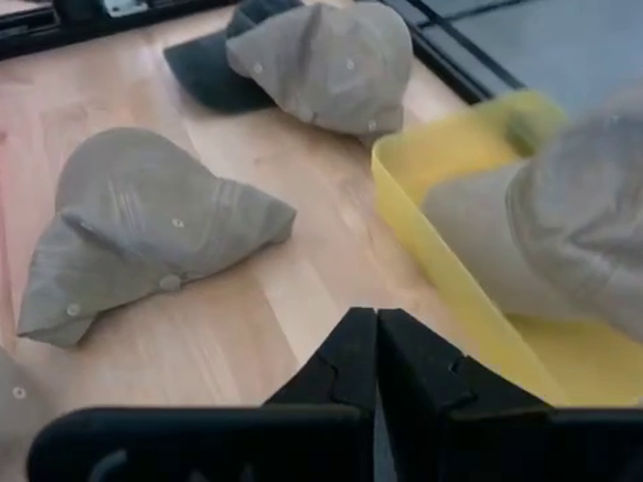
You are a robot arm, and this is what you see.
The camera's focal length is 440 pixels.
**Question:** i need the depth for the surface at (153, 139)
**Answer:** ~413 millimeters

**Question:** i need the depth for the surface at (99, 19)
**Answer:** ~576 millimeters

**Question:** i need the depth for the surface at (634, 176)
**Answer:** ~293 millimeters

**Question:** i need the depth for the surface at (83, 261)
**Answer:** ~314 millimeters

